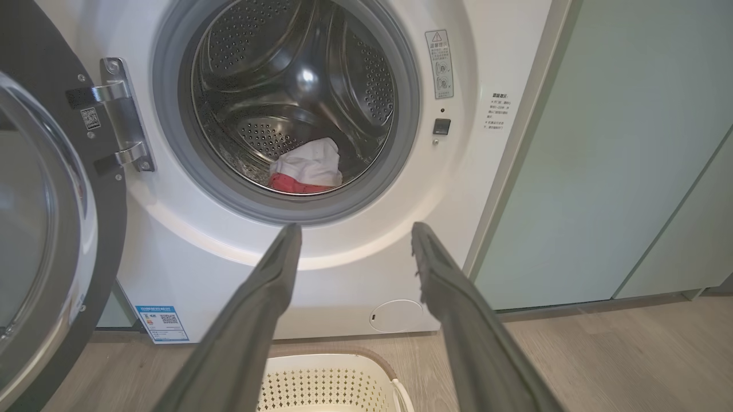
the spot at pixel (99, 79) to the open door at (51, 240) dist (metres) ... 0.184
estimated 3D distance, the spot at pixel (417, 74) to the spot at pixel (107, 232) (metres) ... 0.415
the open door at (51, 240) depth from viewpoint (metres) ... 0.249
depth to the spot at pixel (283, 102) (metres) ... 0.682
